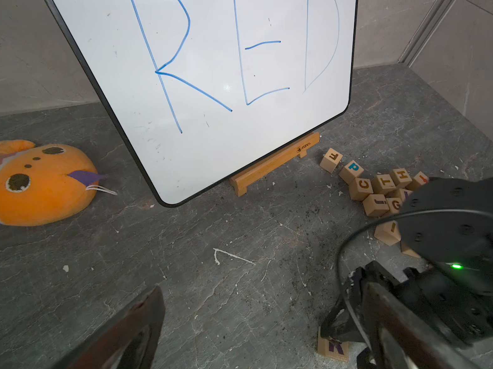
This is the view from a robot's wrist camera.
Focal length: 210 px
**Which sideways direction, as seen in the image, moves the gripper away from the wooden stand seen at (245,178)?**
right

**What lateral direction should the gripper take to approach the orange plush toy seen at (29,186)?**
left

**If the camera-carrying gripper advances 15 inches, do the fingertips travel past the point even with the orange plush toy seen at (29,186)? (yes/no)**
Yes

